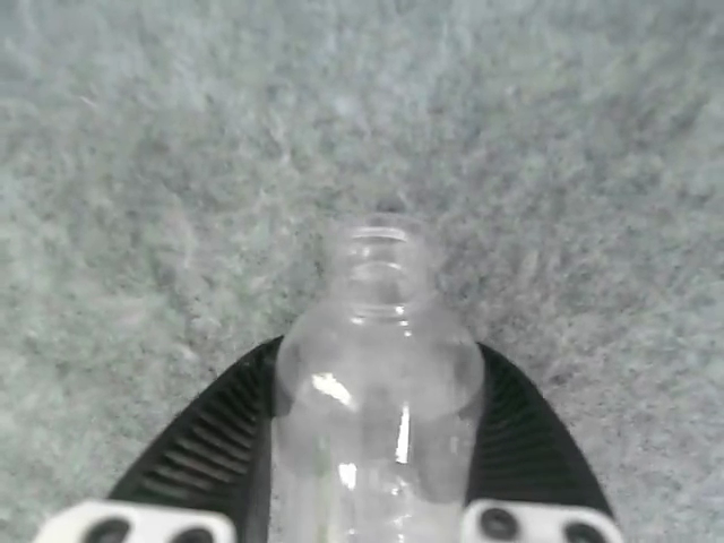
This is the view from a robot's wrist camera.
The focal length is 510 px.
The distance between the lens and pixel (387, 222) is 11 cm.
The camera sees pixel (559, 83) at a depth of 10 cm.
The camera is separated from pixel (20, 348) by 13 cm.
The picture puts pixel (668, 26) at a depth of 10 cm.
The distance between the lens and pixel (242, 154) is 11 cm.
